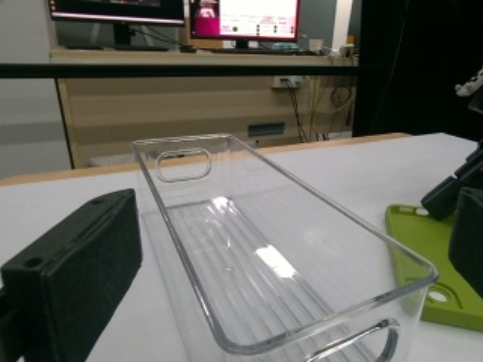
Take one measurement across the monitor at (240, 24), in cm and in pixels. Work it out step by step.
Real size ≈ 59.3 cm
Edge pixels: (190, 24), (298, 24)
Apparent size = 298 - 190 = 108 px
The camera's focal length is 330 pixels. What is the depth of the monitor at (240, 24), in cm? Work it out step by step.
Distance = focal length × real size / apparent size = 330 × 59.3 / 108 = 181.2 cm
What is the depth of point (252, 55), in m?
1.543
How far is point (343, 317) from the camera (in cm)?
11.9
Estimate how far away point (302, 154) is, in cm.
53.0
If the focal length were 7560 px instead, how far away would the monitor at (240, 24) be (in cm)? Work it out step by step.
Distance = focal length × real size / apparent size = 7560 × 59.3 / 108 = 4151.0 cm
